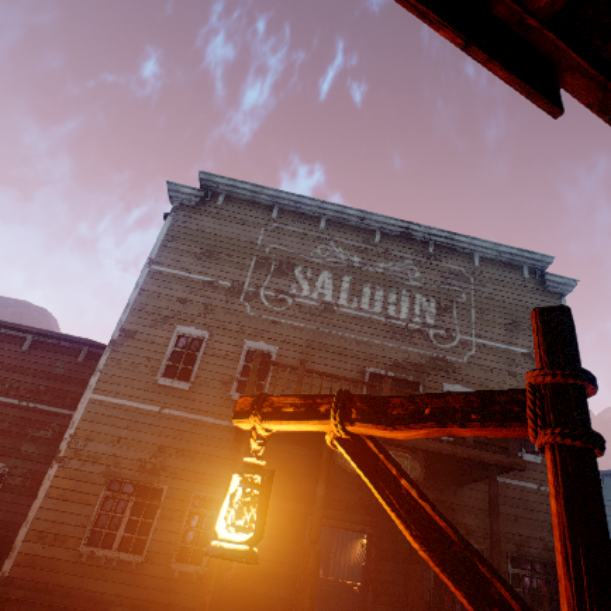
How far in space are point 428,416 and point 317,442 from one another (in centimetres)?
1018

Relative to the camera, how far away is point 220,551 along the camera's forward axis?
6.80 feet

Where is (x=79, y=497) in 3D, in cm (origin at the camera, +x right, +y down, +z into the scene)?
(-514, 433, 1131)

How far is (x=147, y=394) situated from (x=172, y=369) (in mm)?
1574

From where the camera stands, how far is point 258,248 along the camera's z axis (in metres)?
14.9

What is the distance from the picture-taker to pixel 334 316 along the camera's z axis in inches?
557

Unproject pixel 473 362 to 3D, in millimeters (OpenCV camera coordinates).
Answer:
(5289, 1737, 14047)

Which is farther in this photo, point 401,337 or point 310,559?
point 401,337

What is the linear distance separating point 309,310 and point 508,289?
23.7 feet

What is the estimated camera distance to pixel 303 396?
2.28 m

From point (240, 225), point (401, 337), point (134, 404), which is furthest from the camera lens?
point (240, 225)

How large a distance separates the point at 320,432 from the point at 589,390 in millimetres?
9335

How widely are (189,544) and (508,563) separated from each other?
7.81 metres

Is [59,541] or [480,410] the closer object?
[480,410]

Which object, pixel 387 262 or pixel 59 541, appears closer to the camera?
pixel 59 541

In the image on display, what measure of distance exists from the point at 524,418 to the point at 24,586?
12270 mm

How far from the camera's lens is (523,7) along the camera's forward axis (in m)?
1.87

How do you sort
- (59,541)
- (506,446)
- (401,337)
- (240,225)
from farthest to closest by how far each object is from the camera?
(240,225)
(401,337)
(59,541)
(506,446)

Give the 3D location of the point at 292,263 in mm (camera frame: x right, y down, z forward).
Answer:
(-405, -1414, 14802)

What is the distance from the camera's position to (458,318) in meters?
14.7

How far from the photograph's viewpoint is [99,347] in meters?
15.6

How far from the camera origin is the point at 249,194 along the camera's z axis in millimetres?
15569

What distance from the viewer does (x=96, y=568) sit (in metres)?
10.8
